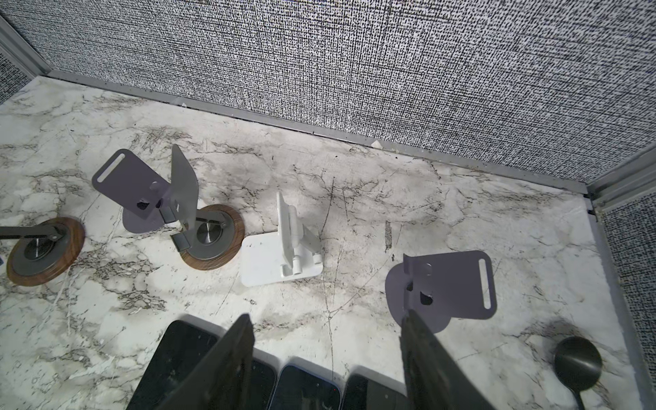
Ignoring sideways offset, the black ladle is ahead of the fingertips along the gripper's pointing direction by 3.3 in.
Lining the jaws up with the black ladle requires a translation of 11.3 in right and 6.9 in down.
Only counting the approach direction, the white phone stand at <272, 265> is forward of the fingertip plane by 7.1 in.
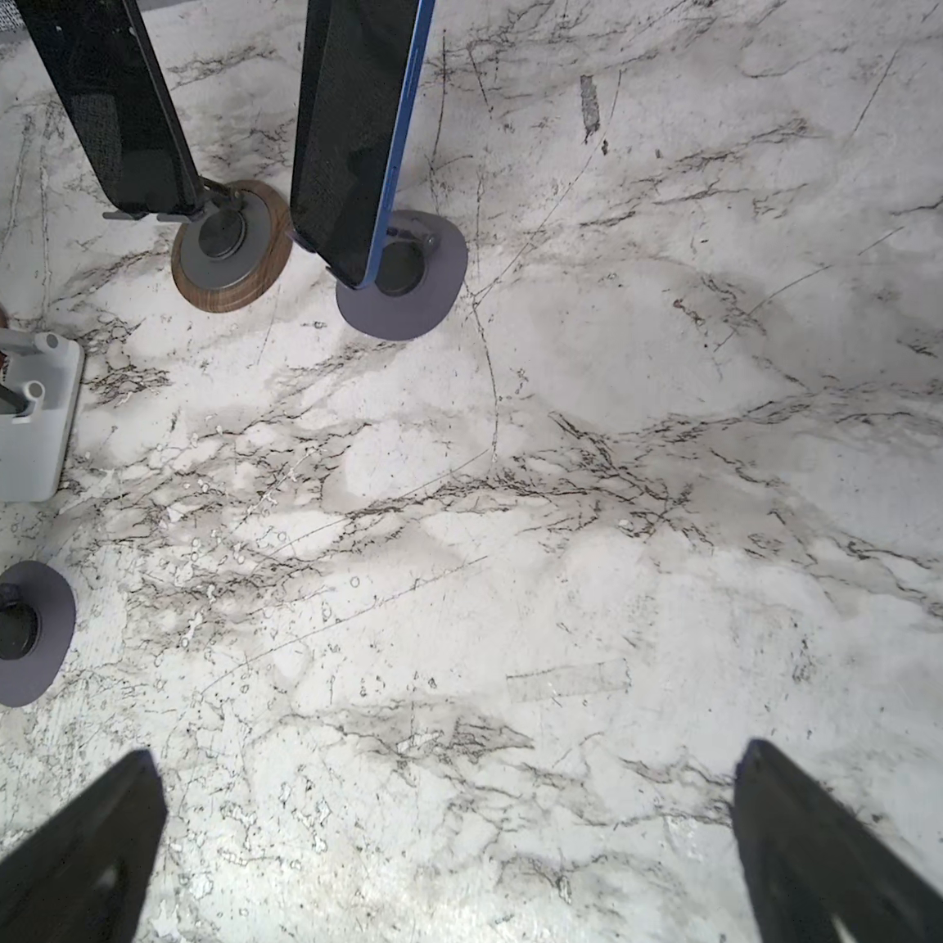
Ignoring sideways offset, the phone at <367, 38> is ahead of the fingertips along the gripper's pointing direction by 8.2 in.
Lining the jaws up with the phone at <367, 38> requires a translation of 0.8 in left and 5.2 in up.
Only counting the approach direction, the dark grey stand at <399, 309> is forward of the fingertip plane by 11.0 in.
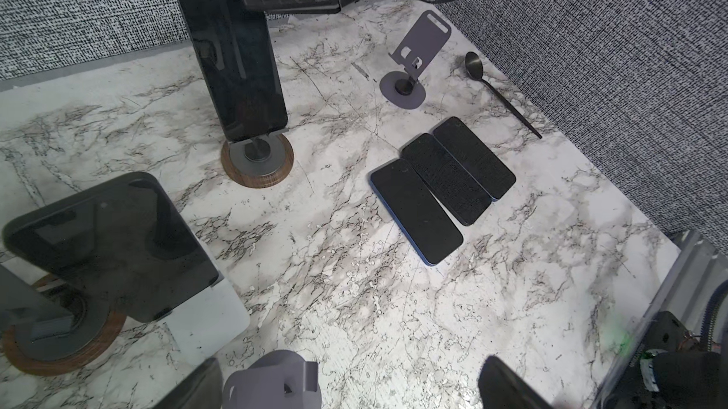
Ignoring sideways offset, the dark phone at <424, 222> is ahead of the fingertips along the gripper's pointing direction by 10.8 in.
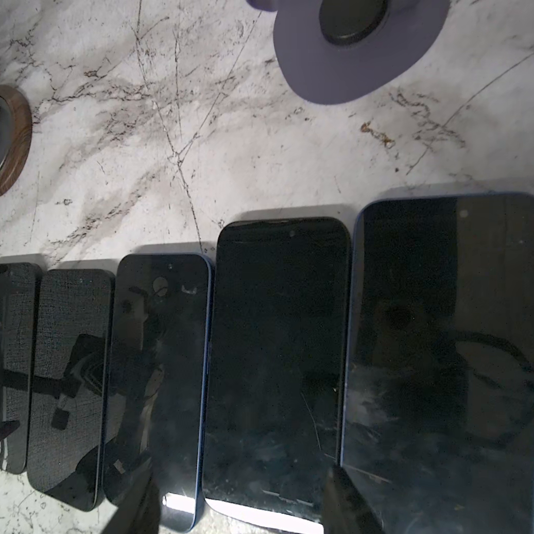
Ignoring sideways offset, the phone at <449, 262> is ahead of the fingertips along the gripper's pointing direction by 2.8 in.
